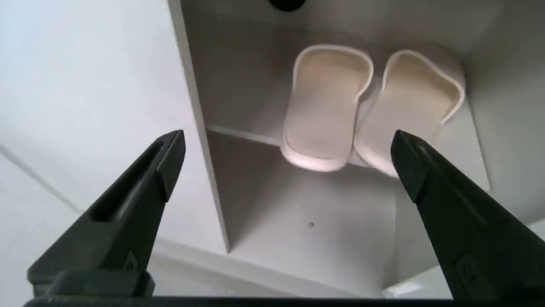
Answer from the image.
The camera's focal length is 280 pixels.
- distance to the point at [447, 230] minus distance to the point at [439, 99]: -239 millimeters
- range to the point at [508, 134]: 277 millimeters
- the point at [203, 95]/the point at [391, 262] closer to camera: The point at [203, 95]
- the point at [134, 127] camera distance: 224 millimeters
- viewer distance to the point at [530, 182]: 236 millimeters
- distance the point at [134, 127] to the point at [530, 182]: 335 millimeters
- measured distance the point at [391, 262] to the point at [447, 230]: 435 millimeters
